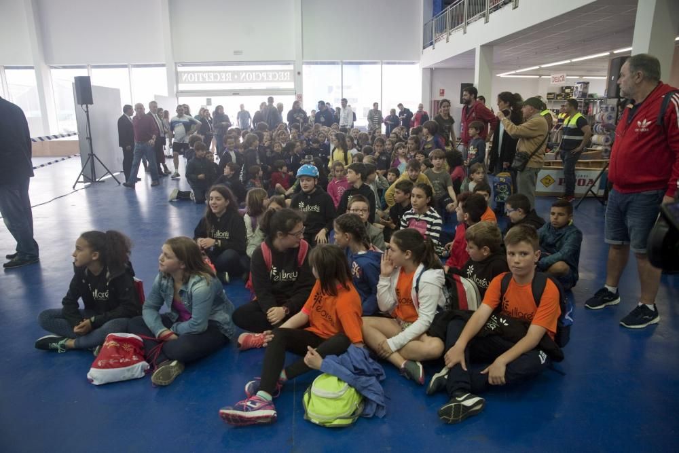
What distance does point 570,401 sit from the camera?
8.18 ft

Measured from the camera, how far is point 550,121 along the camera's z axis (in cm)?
857

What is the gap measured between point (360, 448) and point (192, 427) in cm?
87

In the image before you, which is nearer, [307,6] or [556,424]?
[556,424]

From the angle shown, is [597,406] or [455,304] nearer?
[597,406]

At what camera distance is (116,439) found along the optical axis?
2250mm

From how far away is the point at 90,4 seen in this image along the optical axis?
56.5ft

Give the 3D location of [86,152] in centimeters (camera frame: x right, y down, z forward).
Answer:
(-571, -167, 1031)

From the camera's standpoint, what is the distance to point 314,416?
2320 mm

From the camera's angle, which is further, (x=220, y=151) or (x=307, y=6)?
(x=307, y=6)

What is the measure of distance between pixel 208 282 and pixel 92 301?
908 mm

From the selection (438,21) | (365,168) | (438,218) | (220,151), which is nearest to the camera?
(438,218)

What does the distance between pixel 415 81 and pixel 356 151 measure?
35.9 ft

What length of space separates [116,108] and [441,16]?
11153 millimetres

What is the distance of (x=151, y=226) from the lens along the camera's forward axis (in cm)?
635

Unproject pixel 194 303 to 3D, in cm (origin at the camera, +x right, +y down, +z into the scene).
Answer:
(-90, 48, 283)

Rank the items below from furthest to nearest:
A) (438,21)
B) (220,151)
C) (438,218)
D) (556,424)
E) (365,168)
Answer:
1. (438,21)
2. (220,151)
3. (365,168)
4. (438,218)
5. (556,424)

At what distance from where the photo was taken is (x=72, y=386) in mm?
2703

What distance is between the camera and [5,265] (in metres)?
4.78

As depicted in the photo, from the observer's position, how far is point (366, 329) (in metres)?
2.87

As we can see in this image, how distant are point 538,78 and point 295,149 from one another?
67.3 ft

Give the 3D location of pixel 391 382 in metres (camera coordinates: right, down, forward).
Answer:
(0.31, 0.92, 2.70)

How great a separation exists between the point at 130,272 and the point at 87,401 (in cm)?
89
